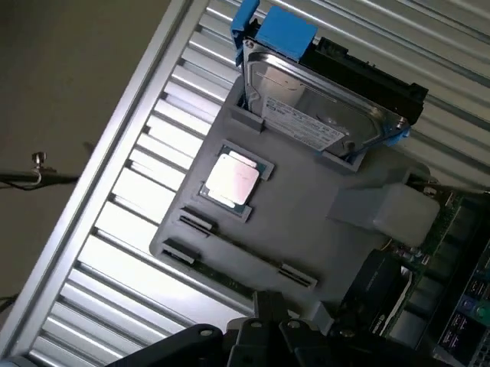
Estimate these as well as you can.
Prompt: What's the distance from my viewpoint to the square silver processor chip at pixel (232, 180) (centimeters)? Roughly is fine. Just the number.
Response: 29

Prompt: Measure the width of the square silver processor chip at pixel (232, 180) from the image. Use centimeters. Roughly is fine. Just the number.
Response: 4

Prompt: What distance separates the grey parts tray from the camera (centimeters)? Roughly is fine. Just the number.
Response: 30

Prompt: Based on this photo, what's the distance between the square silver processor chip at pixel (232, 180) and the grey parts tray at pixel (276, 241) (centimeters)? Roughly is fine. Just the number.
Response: 8

